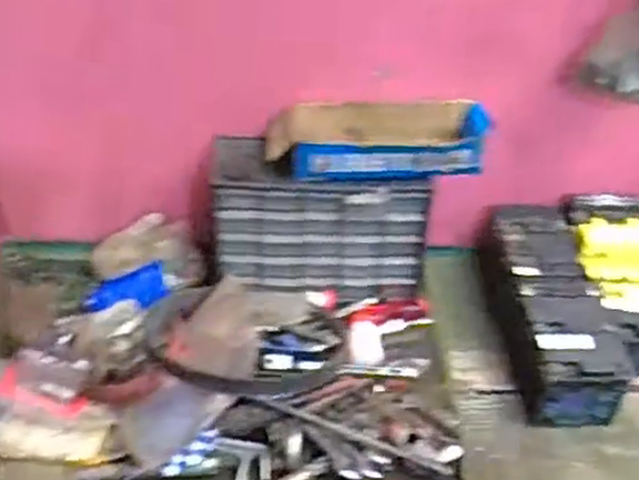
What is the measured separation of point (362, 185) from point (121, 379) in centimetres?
39.0

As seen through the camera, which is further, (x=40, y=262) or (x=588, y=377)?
(x=40, y=262)

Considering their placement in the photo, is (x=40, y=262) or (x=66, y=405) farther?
(x=40, y=262)

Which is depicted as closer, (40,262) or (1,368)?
(1,368)

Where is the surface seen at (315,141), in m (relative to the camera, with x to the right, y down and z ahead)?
(-0.005, -0.127, 1.066)

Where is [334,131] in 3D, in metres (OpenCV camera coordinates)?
(0.020, -0.139, 1.065)

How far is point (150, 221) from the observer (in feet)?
3.829

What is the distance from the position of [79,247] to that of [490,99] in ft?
2.086

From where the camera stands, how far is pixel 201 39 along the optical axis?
103.8 centimetres

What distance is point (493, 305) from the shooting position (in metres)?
1.204

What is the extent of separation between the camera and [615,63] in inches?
40.61

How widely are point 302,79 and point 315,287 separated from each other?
283mm

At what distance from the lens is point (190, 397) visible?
3.048ft

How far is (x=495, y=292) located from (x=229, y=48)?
0.525m

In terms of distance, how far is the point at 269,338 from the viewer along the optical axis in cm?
98.3

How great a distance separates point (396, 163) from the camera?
1059 millimetres

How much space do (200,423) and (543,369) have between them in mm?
419

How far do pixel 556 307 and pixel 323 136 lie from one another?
0.385 metres

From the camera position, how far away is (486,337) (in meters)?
1.174

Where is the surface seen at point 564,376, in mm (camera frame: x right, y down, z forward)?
(294, 164, 957)

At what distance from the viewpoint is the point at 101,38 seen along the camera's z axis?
1036 millimetres
